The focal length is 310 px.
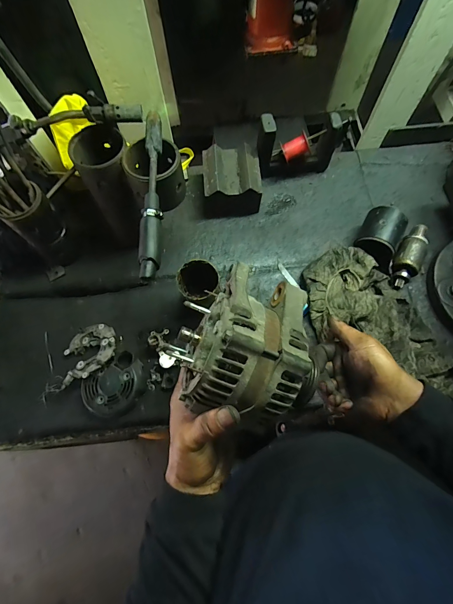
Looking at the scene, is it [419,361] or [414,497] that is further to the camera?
[419,361]

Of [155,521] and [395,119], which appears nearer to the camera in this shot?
[155,521]

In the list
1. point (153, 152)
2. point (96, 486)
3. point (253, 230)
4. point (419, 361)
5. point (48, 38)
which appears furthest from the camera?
point (48, 38)

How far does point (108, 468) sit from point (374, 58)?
1833 mm

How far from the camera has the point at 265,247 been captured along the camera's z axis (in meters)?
0.673

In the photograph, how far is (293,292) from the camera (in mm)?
303

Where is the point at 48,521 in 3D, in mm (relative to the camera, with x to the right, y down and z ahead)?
(-744, 918, 1277)

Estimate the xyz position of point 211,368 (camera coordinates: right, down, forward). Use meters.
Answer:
(-0.012, 0.055, 0.252)

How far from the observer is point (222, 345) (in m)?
0.253

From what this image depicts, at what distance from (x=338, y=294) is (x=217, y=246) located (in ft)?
0.895

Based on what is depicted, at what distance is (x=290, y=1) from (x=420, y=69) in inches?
13.03

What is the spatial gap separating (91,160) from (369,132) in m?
0.763

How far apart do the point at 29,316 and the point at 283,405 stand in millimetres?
577

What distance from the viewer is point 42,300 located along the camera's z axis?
639mm

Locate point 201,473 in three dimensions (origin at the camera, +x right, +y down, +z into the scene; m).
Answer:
(-0.023, 0.161, 0.287)

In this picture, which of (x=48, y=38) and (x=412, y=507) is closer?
(x=412, y=507)

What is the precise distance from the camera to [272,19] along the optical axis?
678 millimetres

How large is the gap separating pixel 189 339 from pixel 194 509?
0.552 ft

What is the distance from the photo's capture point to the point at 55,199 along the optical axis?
0.648 metres

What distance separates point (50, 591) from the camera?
3.843ft

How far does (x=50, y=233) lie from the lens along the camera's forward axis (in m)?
0.573

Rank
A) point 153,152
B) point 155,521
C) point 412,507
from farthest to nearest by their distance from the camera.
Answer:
point 153,152
point 155,521
point 412,507

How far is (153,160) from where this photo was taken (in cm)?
45.4
